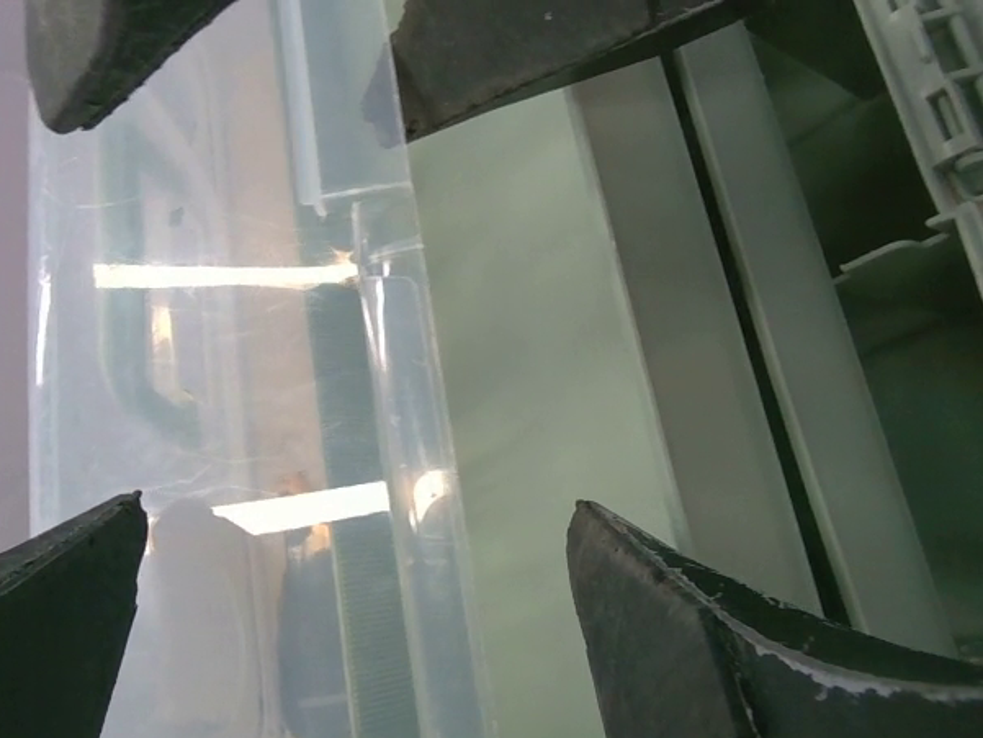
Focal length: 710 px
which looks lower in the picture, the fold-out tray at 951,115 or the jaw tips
the jaw tips

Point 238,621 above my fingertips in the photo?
no

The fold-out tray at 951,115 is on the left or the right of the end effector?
right

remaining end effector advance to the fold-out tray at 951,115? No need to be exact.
roughly 10 centimeters

